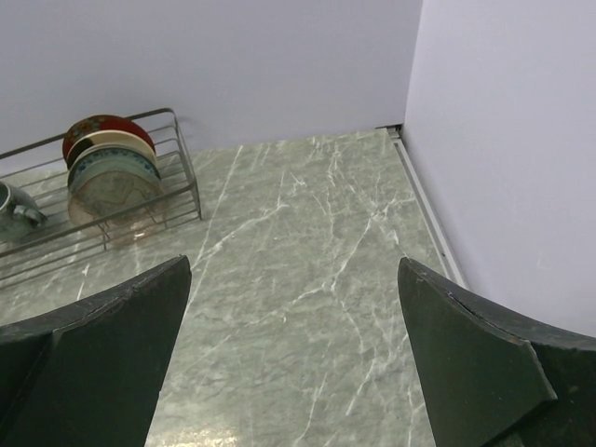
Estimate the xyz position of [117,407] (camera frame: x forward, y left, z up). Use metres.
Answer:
(0.095, 0.049, -0.048)

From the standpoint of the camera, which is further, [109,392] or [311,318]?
[311,318]

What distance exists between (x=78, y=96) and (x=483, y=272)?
78.8cm

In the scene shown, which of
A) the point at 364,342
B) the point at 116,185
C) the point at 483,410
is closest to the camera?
the point at 483,410

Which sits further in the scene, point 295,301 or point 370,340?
point 295,301

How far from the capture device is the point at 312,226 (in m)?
0.658

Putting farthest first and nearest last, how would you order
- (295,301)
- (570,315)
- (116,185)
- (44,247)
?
1. (44,247)
2. (116,185)
3. (295,301)
4. (570,315)

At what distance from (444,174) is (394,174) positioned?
0.333ft

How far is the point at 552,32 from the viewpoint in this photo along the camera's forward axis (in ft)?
1.175

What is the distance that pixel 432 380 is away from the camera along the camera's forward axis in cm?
11.0

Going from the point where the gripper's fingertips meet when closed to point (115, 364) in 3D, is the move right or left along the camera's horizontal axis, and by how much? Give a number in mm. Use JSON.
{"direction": "left", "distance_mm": 43}

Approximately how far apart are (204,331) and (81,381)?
19.51 inches

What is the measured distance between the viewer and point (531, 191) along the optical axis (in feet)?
1.396

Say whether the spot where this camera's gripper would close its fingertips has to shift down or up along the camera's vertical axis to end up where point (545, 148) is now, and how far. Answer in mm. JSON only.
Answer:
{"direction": "up", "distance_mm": 98}

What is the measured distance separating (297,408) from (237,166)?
0.488 m

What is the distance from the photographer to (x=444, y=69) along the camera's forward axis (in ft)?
1.942

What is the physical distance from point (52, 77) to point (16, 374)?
2.567 ft

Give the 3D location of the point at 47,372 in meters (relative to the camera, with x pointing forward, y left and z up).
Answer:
(0.069, 0.049, -0.029)

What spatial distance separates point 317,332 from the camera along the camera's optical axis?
21.02 inches

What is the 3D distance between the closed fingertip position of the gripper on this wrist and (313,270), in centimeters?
45.5

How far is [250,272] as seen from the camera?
23.90 inches

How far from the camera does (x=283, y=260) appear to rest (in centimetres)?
61.8

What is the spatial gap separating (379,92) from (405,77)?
0.190 feet

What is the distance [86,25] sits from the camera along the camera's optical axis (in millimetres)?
601

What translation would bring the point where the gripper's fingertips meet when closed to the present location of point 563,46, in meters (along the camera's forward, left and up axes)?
(0.197, -0.253, 0.186)

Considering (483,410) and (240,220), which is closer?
(483,410)

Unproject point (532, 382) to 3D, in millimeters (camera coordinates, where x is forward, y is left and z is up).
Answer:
(61, -38, -27)
